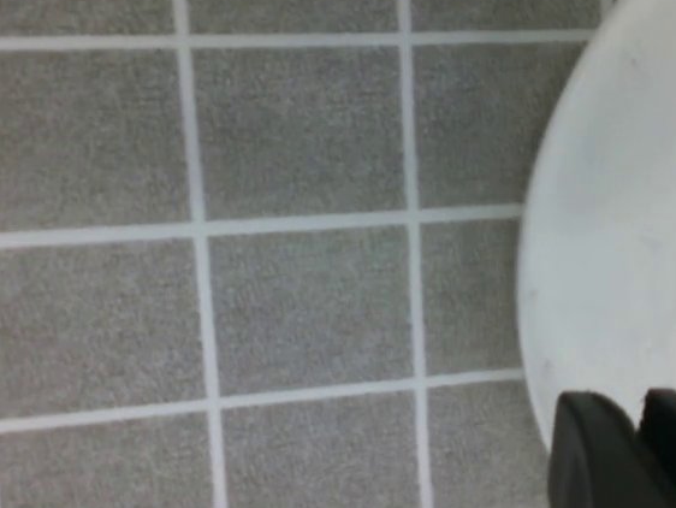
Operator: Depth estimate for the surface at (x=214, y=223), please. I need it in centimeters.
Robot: 16.1
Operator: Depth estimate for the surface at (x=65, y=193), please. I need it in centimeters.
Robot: 15.6
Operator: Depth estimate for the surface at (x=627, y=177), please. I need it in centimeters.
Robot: 17.6
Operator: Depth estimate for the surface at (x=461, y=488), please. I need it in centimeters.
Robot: 17.5
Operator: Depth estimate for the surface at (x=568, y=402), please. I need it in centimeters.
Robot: 10.7
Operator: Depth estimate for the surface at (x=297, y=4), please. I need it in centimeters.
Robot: 16.1
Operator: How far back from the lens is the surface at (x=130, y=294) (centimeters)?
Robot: 15.9
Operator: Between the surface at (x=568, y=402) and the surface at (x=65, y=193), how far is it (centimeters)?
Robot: 10.9
